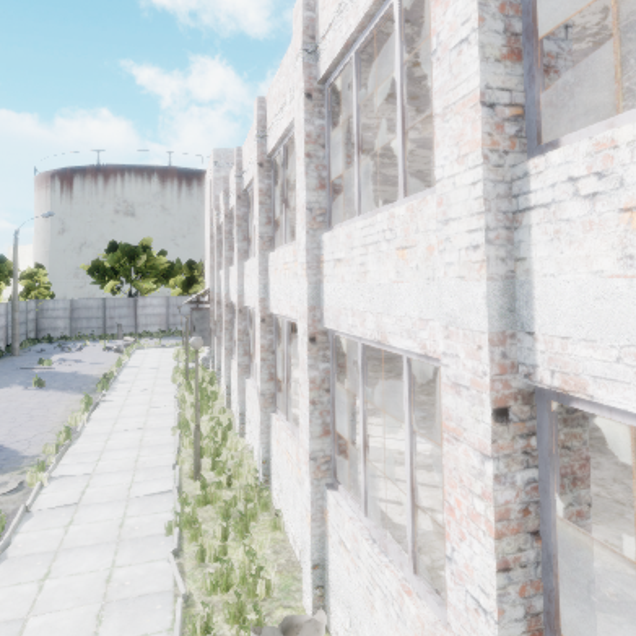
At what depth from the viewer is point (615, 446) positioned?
10901 mm

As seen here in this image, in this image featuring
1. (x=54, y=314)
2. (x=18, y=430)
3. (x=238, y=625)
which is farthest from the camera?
(x=54, y=314)

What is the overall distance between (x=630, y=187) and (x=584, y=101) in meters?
8.13

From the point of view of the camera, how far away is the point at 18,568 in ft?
31.6

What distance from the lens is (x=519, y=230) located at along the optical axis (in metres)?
3.00

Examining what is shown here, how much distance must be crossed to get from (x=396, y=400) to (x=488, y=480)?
41.6ft

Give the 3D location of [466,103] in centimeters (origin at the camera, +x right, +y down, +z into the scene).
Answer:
(94, -136, 311)

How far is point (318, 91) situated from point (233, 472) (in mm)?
9408

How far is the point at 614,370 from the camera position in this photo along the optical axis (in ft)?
7.91

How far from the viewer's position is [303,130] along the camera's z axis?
7264 millimetres

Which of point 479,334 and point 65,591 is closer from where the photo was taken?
point 479,334

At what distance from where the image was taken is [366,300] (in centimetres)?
560

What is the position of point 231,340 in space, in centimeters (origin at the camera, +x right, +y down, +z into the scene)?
(-327, 75, 2062)

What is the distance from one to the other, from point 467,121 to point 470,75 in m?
0.28

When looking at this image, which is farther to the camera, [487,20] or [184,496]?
[184,496]

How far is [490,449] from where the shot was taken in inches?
123

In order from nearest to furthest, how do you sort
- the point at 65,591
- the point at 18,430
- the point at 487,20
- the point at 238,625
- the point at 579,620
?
the point at 487,20 < the point at 579,620 < the point at 238,625 < the point at 65,591 < the point at 18,430

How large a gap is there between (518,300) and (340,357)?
4.62 metres

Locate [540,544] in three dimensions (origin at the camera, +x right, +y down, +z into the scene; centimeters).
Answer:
(134, 133, 322)

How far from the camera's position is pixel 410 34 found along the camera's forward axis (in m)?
6.31

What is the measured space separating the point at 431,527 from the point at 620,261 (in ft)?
20.7

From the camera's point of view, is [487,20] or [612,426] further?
[612,426]

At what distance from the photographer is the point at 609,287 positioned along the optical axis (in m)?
2.39
